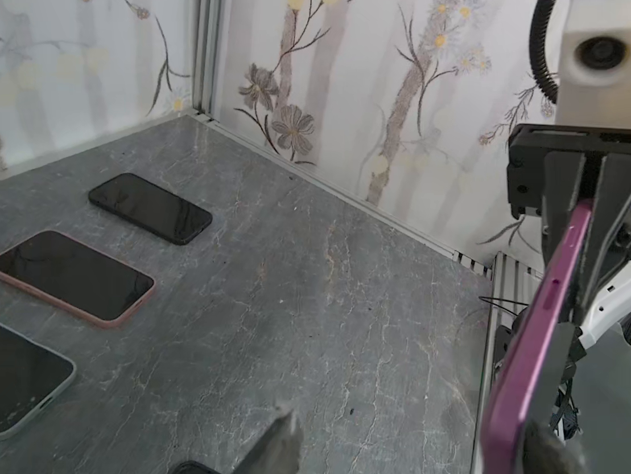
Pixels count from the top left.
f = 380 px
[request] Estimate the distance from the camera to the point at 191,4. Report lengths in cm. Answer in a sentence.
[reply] It's 80.0cm away.
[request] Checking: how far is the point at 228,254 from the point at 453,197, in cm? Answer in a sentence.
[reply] That's roughly 45.1cm.
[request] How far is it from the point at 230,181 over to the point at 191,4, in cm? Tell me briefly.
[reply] About 34.9cm.
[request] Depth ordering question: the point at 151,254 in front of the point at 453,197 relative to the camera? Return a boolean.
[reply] True
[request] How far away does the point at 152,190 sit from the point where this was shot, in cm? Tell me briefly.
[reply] Looks like 65.4cm.
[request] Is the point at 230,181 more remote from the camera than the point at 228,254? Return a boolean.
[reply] True
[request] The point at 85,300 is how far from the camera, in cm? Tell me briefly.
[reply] Roughly 50.5cm from the viewpoint.
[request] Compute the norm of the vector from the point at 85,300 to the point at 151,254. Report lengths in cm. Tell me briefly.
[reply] Somewhere around 9.4cm.
